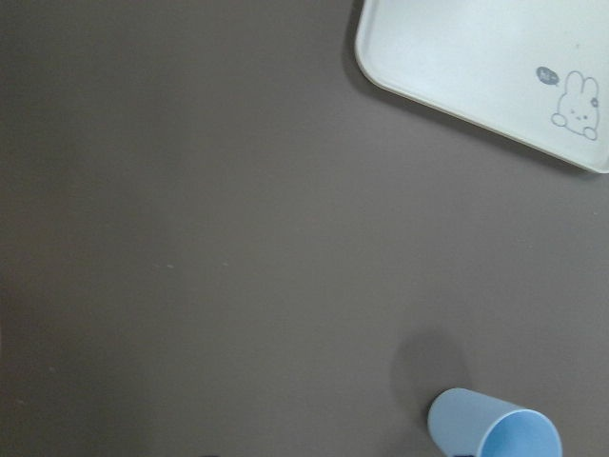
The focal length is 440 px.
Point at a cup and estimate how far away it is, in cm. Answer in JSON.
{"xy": [472, 424], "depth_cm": 33.6}
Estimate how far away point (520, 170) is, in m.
0.43
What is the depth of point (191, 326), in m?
0.34
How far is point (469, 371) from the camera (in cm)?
41.0
